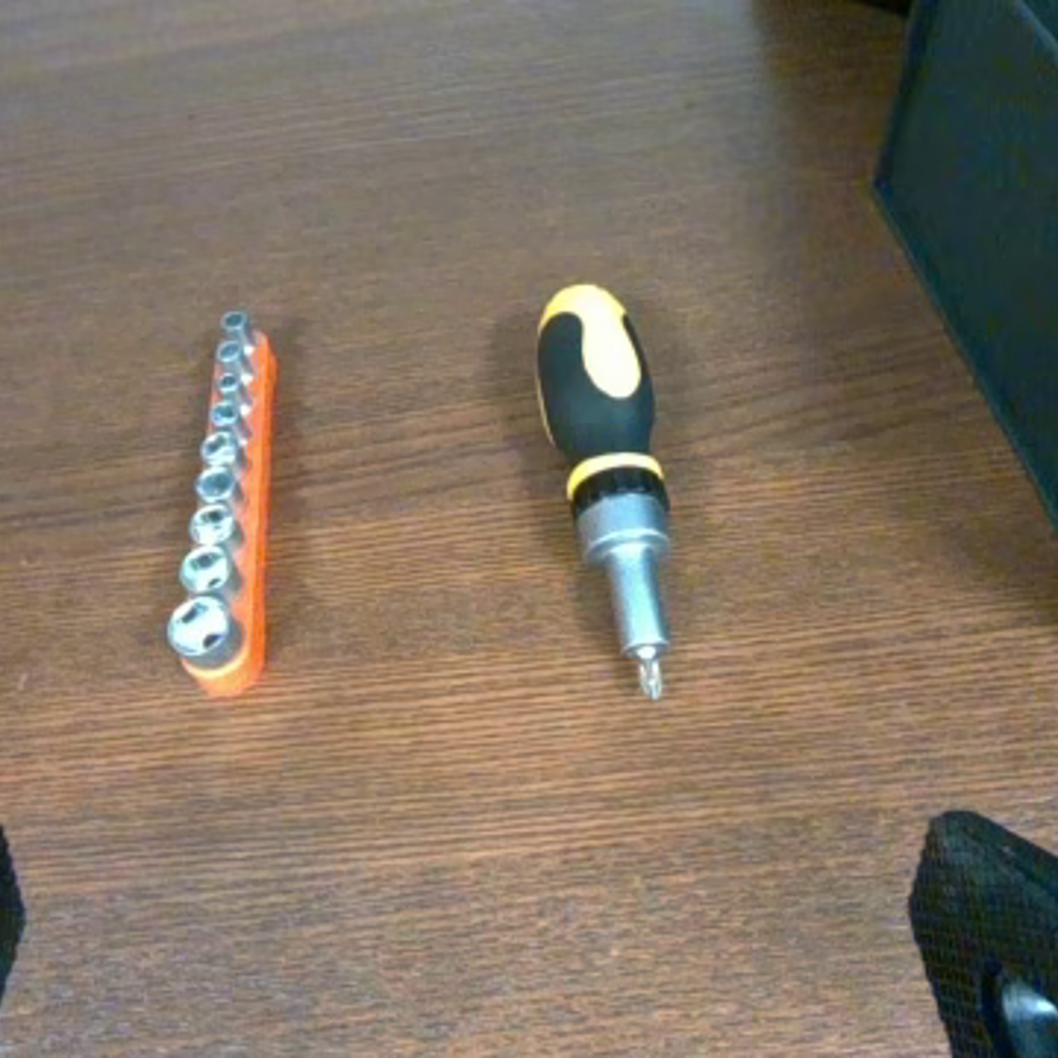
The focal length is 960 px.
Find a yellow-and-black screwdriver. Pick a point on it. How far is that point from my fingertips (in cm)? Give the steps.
Where the fingertips would meet: pixel (462, 869), depth: about 9.5 cm
Yellow-and-black screwdriver: pixel (592, 365), depth: about 24.8 cm
Forward = object depth - fingertip depth = 24.8 - 9.5 = 15.3 cm
Right of the fingertips: about 3.2 cm
Down from the fingertips: about -7.7 cm
Distance = sqrt(forward^2 + right^2 + down^2) = sqrt(15.3^2 + 3.2^2 + (-7.7)^2) = 17.4 cm
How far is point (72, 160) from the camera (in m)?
0.388
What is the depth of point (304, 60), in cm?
41.1
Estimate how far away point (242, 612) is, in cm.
23.9
